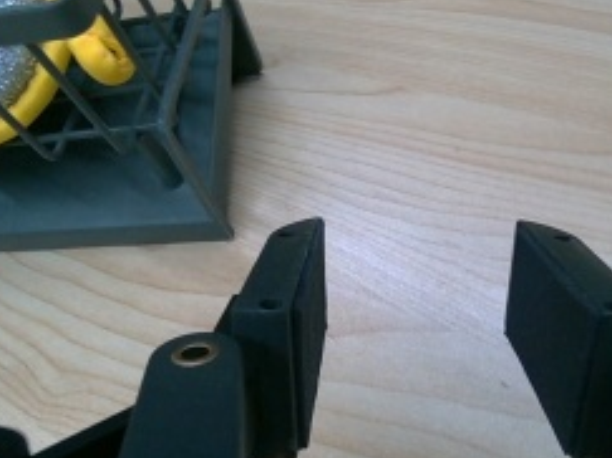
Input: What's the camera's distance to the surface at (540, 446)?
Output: Approx. 0.150 metres
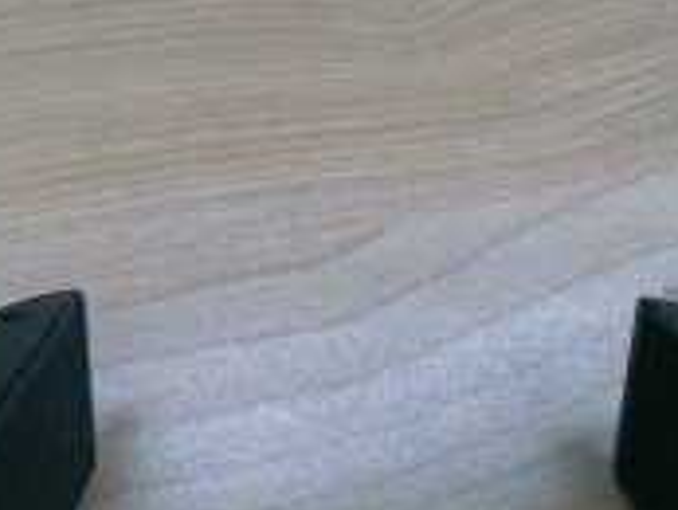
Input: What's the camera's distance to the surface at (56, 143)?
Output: Approx. 0.131 metres
